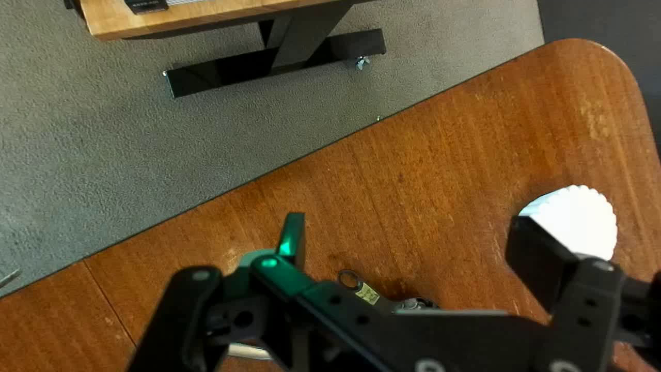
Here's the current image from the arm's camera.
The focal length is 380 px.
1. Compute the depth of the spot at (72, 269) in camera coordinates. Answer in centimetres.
40.1 cm
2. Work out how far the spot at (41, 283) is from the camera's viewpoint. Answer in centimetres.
39.5 cm
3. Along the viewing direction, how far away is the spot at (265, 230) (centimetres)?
44.7 cm
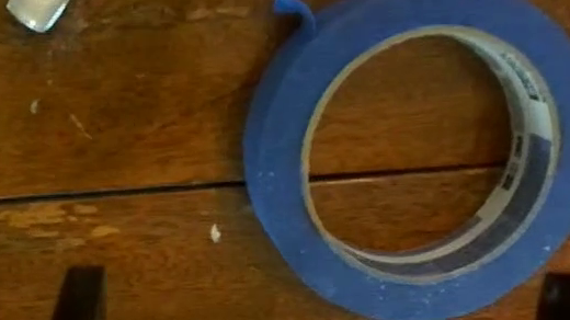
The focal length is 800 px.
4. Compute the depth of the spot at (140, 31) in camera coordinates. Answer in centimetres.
25.3 cm
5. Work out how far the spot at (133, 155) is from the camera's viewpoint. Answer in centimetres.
26.1 cm
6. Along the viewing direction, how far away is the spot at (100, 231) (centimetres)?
26.4 cm
